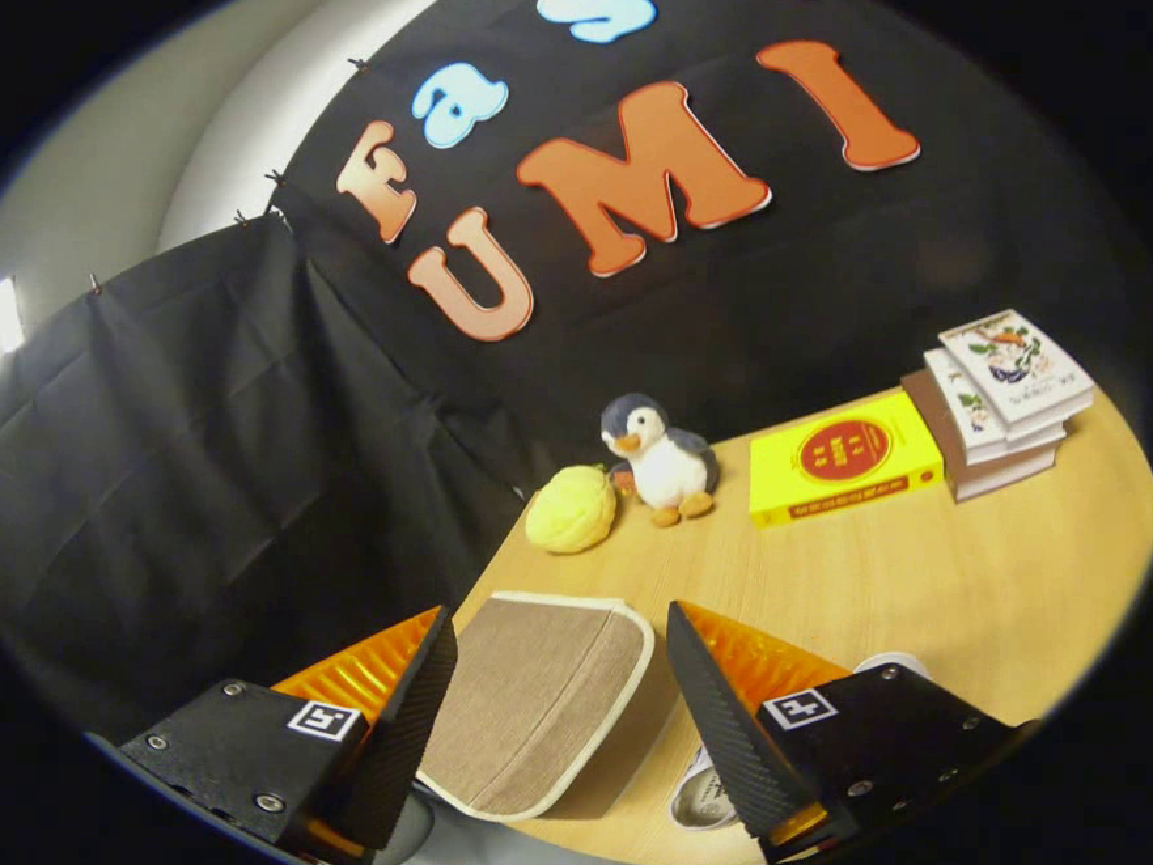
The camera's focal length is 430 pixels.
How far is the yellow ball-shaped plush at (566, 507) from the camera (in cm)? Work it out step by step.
True size ≈ 13.5 cm
Edge pixels: (536, 495), (610, 524)
Size in pixels = √((610 - 536)² + (524 - 495)²) = 79 px
Distance from the camera = focal length · true size / size in pixels = 430 · 13.5 / 79 = 73.5 cm
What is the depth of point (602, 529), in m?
0.69
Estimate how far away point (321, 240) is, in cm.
102.4
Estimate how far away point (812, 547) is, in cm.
43.3
